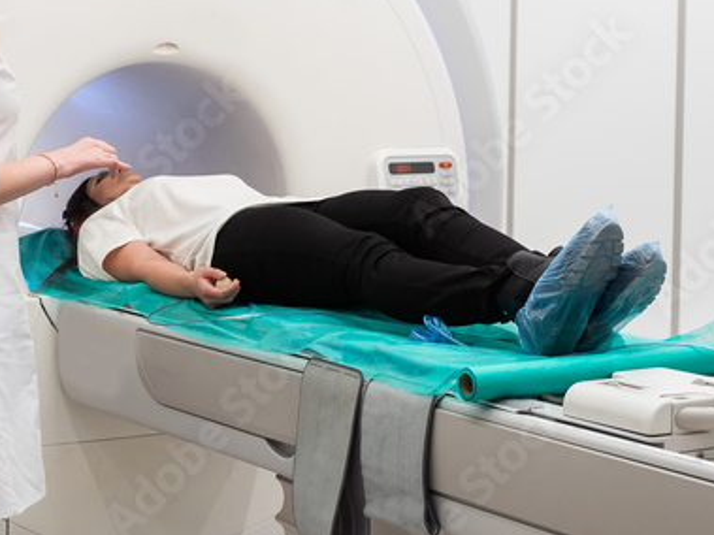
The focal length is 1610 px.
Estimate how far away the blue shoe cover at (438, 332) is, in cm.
238.1
